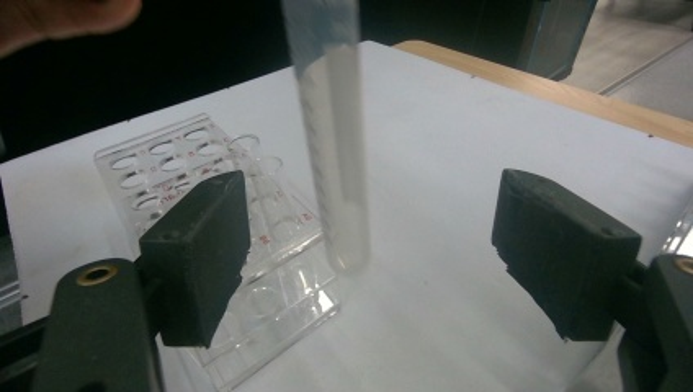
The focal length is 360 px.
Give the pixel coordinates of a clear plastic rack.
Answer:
(170,165)

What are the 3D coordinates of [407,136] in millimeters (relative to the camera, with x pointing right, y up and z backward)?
(62, 60, -357)

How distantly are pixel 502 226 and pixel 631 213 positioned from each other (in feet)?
0.827

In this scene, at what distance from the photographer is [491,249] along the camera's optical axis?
0.247m

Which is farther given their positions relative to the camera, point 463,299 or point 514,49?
point 514,49

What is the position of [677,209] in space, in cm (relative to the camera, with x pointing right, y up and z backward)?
(24.7, -1.0, -26.4)

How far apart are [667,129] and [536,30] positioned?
4.040 feet

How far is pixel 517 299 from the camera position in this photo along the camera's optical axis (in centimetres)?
21.6

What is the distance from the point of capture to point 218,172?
212 mm

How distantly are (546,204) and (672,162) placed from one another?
0.337 metres

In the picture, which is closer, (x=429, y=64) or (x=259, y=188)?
(x=259, y=188)

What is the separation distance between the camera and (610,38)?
2.470 meters

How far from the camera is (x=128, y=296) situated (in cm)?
5.9

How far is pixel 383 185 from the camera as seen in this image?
303mm

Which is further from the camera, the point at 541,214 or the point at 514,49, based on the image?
the point at 514,49

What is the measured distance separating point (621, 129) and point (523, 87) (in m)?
0.148

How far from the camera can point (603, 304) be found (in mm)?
67

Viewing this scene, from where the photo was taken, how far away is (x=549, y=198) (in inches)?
2.93
